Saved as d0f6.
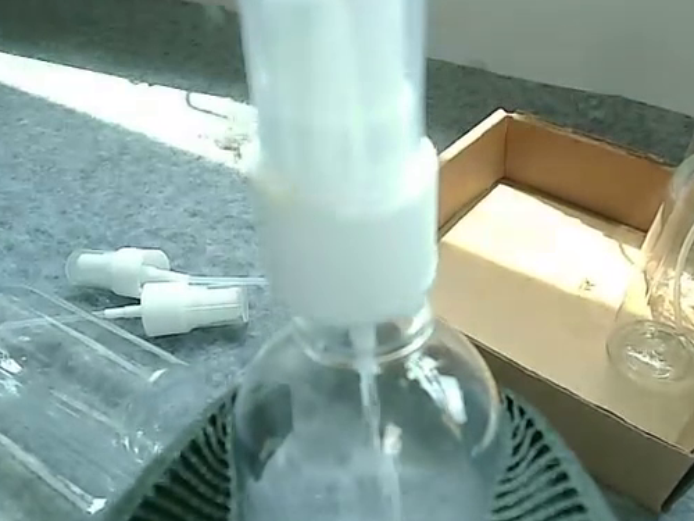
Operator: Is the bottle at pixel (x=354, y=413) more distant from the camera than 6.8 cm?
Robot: Yep
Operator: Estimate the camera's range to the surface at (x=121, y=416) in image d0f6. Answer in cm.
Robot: 24.4
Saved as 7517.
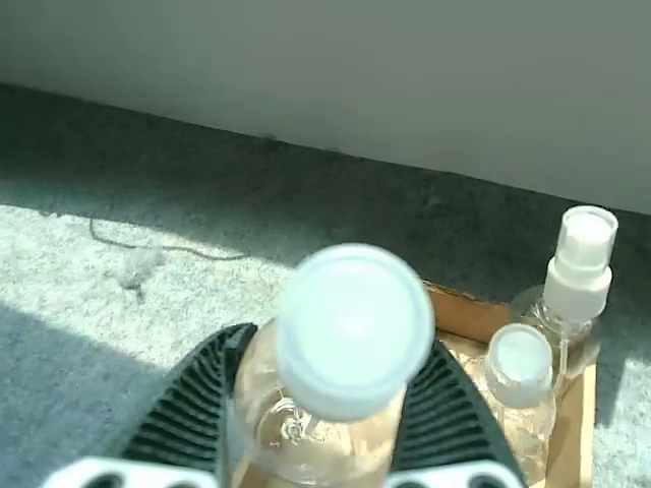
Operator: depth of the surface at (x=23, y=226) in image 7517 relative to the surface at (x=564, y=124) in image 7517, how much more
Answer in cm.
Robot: 5.3
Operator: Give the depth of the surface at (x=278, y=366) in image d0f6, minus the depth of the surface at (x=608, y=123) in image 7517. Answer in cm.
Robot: -20.8
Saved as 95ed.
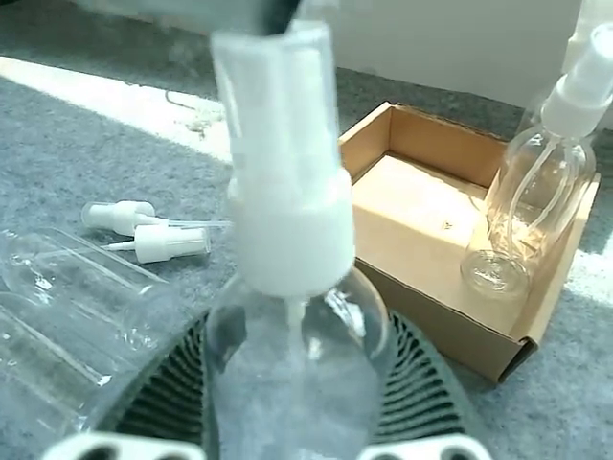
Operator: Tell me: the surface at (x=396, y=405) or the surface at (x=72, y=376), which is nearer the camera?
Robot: surface at (x=396, y=405)
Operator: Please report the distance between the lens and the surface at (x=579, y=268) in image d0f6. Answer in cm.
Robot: 29.5
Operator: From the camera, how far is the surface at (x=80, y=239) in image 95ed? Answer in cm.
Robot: 27.6
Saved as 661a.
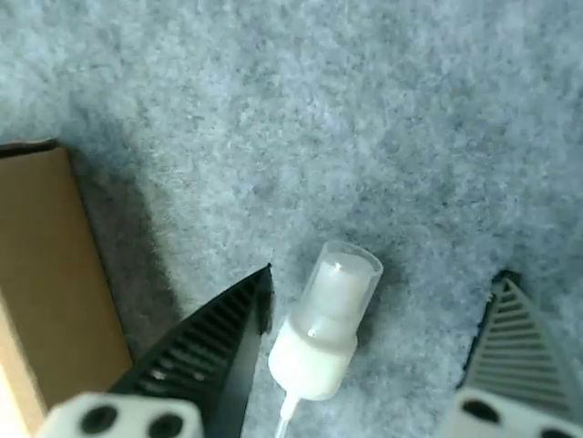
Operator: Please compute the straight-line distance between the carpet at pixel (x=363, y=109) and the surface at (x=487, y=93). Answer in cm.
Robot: 2.9
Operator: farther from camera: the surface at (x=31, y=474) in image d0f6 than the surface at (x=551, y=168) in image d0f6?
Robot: Nope
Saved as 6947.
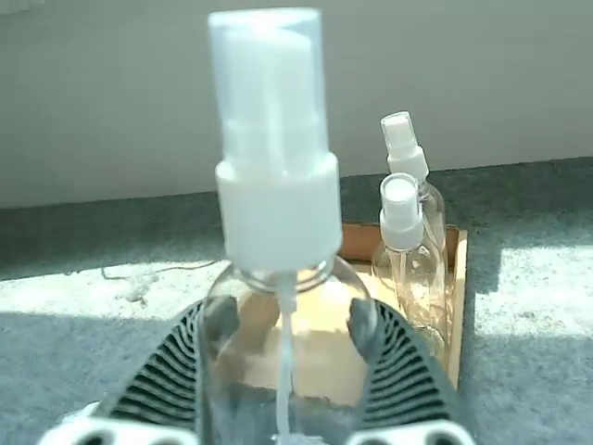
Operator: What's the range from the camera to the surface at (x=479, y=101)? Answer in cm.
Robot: 39.9
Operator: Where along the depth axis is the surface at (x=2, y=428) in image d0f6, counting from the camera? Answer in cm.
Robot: 24.3
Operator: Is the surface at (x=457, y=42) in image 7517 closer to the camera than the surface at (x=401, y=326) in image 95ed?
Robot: Nope
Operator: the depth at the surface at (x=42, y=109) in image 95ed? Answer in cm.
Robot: 39.1
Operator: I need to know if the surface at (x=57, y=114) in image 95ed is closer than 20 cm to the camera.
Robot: Nope
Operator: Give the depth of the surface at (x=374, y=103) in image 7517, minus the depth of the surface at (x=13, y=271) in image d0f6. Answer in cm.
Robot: 5.1
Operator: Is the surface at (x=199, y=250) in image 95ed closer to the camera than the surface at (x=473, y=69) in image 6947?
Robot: Yep
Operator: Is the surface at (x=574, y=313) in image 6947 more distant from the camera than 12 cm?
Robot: Yep
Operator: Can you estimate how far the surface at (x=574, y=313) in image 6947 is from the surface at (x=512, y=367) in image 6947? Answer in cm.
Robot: 6.2
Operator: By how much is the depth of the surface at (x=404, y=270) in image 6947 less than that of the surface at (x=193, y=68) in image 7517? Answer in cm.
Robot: 15.6
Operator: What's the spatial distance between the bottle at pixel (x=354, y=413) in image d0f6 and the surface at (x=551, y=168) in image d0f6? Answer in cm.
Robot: 27.2
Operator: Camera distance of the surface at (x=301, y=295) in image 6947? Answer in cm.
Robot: 8.8
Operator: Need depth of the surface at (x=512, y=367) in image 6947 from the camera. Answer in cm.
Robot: 26.5
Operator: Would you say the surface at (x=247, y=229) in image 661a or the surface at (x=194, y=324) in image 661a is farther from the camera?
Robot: surface at (x=247, y=229) in image 661a
